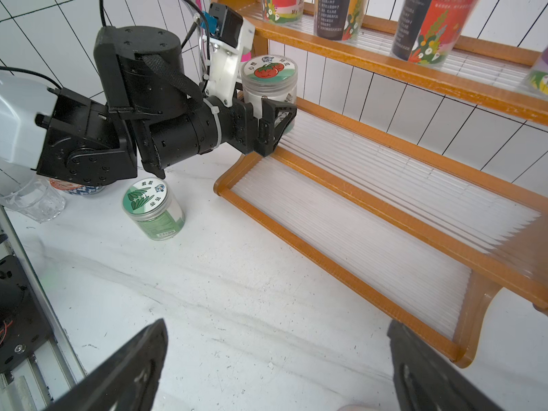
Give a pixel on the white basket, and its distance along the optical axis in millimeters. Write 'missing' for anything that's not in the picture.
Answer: missing
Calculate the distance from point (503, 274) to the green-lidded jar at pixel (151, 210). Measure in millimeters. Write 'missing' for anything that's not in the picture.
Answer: 482 mm
